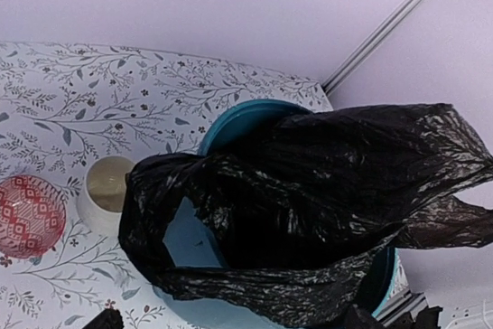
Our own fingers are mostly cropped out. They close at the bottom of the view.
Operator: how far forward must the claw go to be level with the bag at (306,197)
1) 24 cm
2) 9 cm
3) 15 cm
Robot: 3) 15 cm
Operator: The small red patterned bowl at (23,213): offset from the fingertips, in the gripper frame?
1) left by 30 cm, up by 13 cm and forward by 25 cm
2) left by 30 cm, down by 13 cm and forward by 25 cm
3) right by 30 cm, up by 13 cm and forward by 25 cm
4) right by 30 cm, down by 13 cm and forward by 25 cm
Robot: 2) left by 30 cm, down by 13 cm and forward by 25 cm
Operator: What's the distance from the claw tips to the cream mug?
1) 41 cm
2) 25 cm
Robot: 1) 41 cm
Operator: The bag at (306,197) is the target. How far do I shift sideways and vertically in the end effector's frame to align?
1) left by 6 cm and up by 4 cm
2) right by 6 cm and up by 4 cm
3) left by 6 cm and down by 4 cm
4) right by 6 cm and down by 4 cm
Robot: 4) right by 6 cm and down by 4 cm
